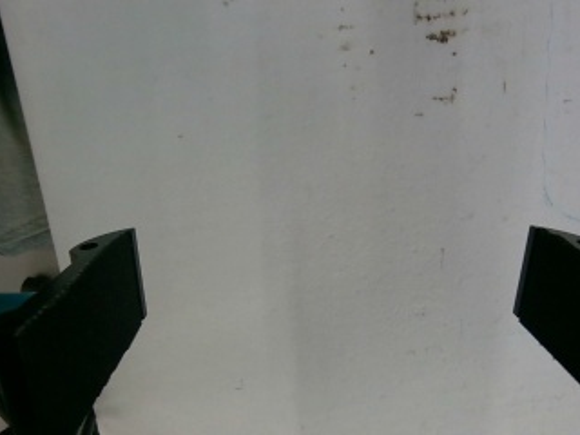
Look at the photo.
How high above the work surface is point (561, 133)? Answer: 0.0 centimeters
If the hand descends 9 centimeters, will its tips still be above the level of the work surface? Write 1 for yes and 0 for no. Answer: 1
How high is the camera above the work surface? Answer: 23.2 centimeters
